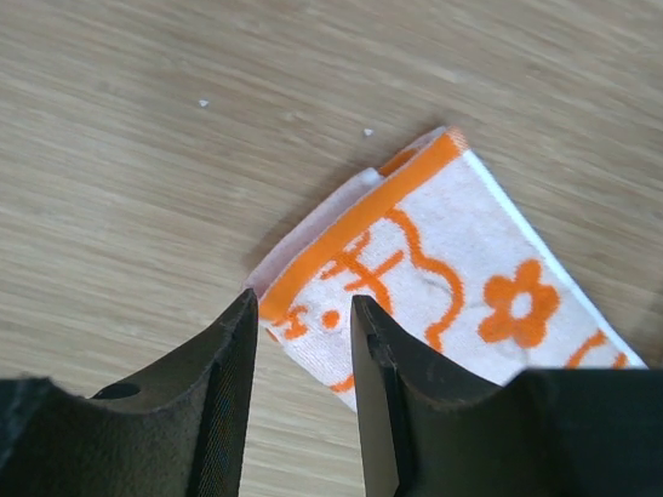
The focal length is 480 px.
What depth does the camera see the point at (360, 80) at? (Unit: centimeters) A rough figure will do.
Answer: 23 centimeters
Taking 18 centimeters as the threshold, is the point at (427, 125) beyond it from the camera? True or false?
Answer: True
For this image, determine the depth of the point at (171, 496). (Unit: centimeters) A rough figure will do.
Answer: 6 centimeters
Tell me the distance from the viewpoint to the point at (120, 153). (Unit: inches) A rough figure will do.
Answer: 9 inches
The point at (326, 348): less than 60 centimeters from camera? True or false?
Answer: True
